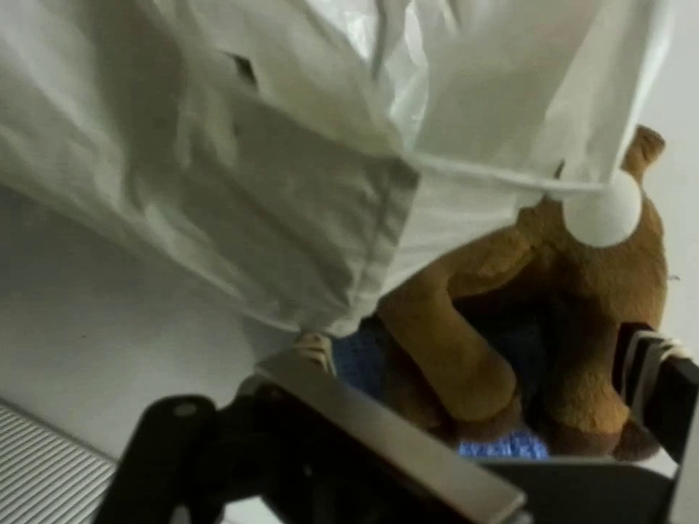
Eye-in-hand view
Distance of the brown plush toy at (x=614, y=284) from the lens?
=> 155 millimetres
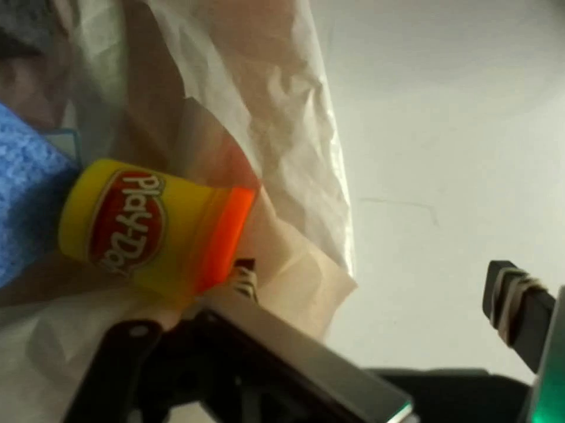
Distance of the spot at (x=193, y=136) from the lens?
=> 164 millimetres
